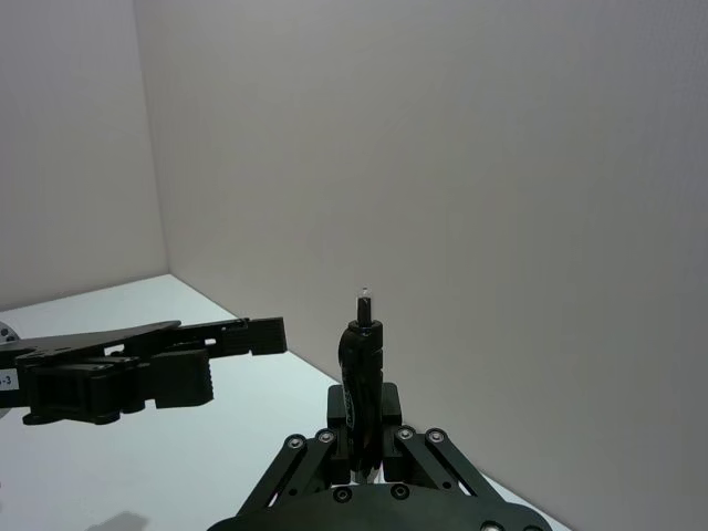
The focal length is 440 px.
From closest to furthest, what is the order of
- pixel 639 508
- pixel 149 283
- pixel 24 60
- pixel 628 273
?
pixel 628 273
pixel 639 508
pixel 24 60
pixel 149 283

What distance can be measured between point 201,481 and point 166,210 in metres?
0.610

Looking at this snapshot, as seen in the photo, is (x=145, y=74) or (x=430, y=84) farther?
(x=145, y=74)

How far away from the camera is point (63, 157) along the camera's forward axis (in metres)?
0.753

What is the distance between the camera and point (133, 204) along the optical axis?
0.846 metres

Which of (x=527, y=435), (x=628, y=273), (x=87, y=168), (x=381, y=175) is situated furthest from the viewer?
(x=87, y=168)

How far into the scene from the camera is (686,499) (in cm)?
29.5

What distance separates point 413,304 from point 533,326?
12.5 cm

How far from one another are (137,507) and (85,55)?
2.349 ft

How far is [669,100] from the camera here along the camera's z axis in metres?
0.248

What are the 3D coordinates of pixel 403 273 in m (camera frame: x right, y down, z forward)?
(0.052, 0.008, 0.441)

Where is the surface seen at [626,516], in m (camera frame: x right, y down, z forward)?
(0.210, 0.191, 0.329)

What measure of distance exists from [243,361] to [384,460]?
0.504 meters

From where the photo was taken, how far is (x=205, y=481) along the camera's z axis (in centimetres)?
42.4

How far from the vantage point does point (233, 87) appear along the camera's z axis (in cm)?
58.5

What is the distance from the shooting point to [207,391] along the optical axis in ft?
0.554

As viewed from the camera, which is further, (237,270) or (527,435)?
(237,270)

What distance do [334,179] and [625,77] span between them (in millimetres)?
289

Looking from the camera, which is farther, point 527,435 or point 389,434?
point 527,435

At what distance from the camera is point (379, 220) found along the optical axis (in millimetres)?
446

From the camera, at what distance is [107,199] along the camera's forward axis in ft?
2.672

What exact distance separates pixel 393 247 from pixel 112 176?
2.066 ft

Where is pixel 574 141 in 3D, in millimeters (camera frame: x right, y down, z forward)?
(150, -84, 291)
